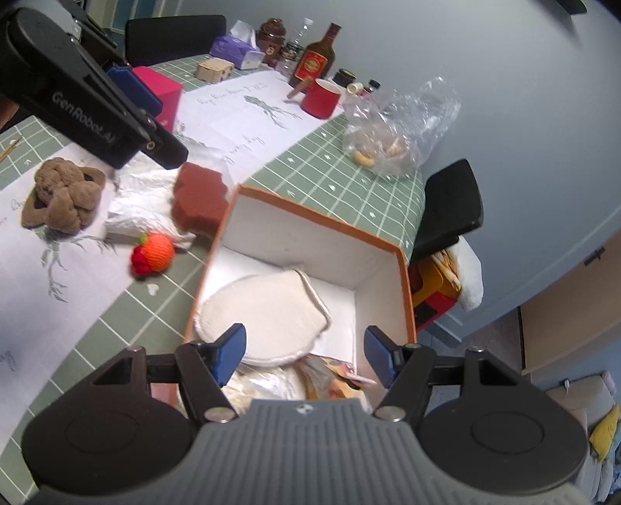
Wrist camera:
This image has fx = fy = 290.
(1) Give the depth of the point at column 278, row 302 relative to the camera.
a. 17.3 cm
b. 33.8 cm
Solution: b
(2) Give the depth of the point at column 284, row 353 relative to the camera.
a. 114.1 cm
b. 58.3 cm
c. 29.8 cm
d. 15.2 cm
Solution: c
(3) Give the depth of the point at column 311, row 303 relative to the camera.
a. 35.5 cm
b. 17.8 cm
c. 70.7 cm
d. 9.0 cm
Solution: a
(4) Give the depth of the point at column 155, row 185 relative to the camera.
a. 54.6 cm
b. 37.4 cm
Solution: b
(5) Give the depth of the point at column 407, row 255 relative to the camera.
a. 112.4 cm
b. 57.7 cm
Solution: b
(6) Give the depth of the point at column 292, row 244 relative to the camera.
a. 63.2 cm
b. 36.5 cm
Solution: b
